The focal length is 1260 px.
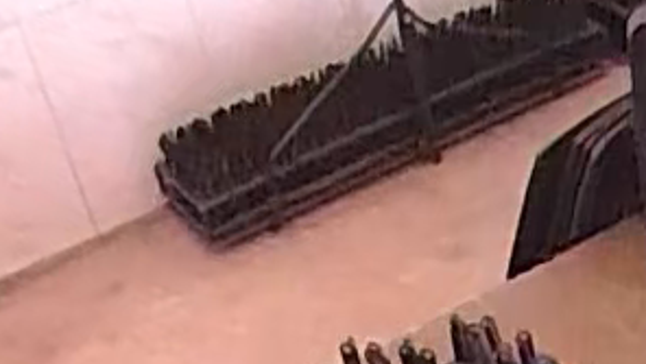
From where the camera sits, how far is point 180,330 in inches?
60.77

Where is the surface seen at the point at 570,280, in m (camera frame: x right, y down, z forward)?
(0.101, 0.040, 0.509)

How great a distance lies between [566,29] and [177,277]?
1.941 feet

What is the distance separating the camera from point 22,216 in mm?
1572

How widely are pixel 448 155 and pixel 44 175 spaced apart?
1.639 feet

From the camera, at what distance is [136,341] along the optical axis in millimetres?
1527

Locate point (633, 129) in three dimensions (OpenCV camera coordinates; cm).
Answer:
(12.5, -2.1, 50.0)

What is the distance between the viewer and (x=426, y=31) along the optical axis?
66.52 inches

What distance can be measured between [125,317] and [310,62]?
0.424m

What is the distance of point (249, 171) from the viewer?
1624mm

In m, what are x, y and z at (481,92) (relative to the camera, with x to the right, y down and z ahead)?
(0.205, -0.116, 1.636)

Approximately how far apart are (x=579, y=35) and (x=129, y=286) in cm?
65.5

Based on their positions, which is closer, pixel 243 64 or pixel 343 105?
pixel 343 105

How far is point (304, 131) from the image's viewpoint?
1.589m

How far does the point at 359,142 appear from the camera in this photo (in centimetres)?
157.7

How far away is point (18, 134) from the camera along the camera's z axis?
1555mm

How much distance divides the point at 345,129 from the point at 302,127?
56 millimetres

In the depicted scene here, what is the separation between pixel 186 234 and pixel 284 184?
0.149 metres

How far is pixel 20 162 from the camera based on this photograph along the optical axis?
1.563m

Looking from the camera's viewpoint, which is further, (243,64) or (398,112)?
(243,64)
